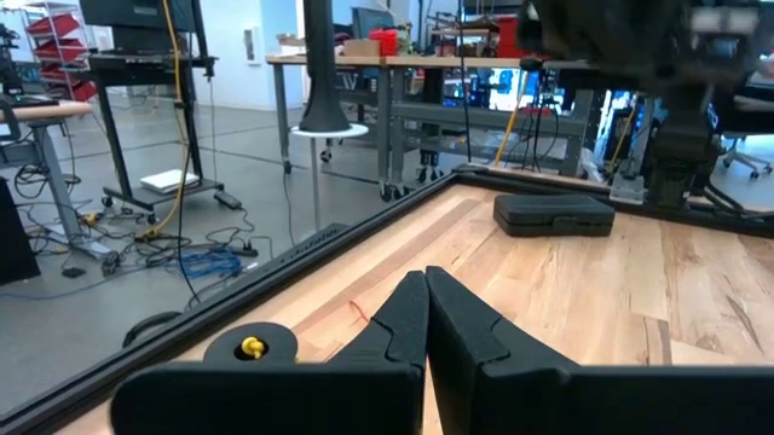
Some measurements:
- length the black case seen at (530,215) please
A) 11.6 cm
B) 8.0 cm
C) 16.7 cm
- C) 16.7 cm
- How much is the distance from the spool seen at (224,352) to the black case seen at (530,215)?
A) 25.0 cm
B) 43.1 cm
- B) 43.1 cm
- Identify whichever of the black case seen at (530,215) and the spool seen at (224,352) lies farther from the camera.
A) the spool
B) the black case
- B) the black case
